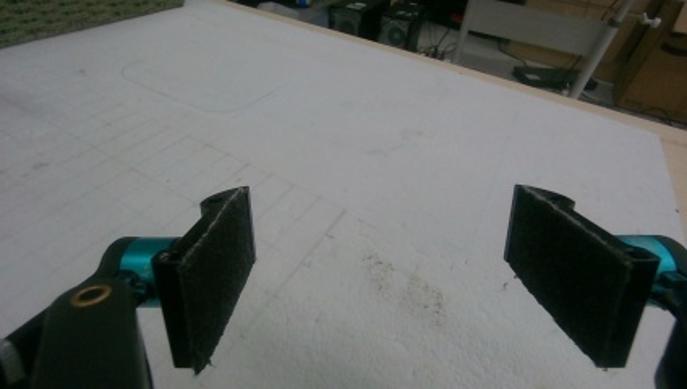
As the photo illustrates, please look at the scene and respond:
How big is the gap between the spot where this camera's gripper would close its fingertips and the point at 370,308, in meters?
0.078

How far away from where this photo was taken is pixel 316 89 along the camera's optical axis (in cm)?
33.7

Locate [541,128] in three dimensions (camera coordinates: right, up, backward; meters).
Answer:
(0.182, 0.059, -0.320)

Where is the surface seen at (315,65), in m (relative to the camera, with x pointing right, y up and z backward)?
(-0.030, 0.138, -0.379)

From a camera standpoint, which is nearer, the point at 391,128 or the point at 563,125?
the point at 391,128

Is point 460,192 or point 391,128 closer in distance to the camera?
point 460,192

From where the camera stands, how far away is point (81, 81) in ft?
1.025

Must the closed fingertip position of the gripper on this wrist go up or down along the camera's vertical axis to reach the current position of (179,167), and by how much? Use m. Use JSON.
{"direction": "up", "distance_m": 0.024}

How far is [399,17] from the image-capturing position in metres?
1.641

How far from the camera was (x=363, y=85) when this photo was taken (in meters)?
0.354

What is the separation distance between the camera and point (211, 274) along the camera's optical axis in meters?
0.075

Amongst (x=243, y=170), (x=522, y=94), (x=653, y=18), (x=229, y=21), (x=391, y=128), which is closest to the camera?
(x=243, y=170)

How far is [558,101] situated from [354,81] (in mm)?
234

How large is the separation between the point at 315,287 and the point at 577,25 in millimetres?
1889

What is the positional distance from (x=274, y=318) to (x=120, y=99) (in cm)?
24.6

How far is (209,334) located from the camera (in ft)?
0.239

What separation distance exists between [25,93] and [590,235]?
0.395 metres

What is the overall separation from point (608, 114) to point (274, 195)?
1.271ft

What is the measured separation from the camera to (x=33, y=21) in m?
0.359

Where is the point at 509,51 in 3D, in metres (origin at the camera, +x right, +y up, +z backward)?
(1.154, 0.989, -2.425)

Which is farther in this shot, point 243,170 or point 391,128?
point 391,128

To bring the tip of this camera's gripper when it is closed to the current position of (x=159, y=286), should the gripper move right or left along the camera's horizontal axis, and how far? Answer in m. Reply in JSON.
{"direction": "left", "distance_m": 0.042}

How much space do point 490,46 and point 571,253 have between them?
2.853 metres

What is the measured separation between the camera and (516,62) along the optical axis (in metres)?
2.314

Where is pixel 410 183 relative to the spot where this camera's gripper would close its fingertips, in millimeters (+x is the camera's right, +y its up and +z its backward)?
(38, 13, -132)

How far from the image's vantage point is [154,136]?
26.1 centimetres

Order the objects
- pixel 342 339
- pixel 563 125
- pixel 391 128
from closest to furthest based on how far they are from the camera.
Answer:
pixel 342 339, pixel 391 128, pixel 563 125
